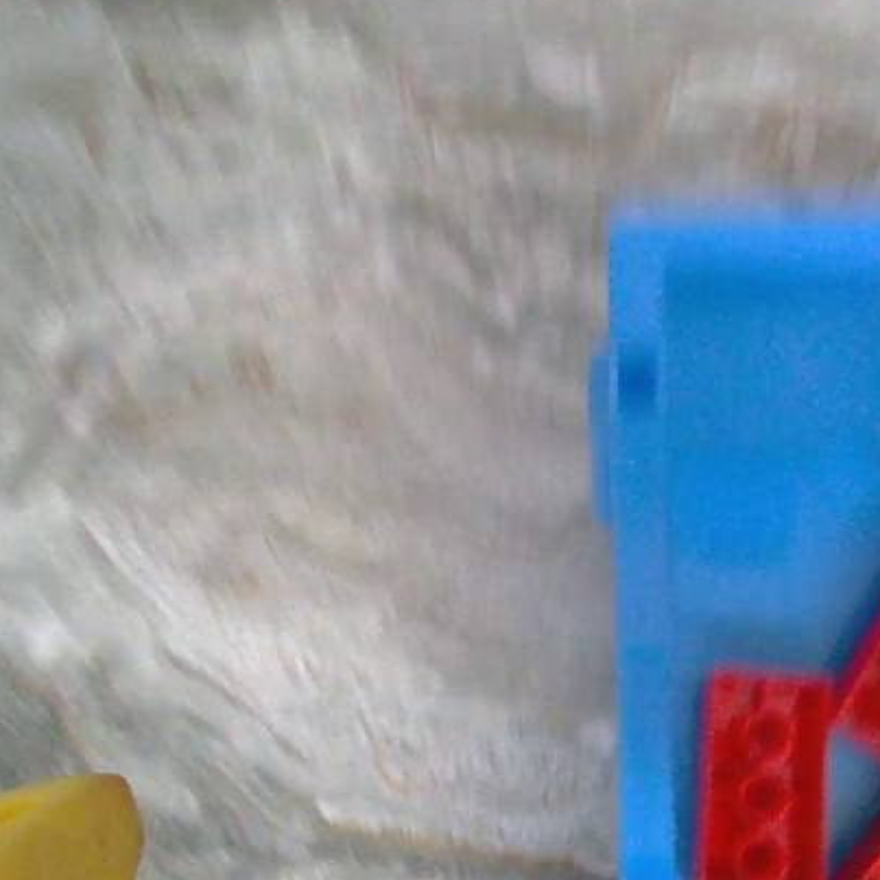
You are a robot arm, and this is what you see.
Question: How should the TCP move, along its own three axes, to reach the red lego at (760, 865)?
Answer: 2.1 inches right; 4.4 inches down; 3.6 inches forward

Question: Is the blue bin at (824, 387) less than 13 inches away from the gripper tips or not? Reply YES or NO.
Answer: YES

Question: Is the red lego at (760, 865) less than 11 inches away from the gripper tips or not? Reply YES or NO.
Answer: YES

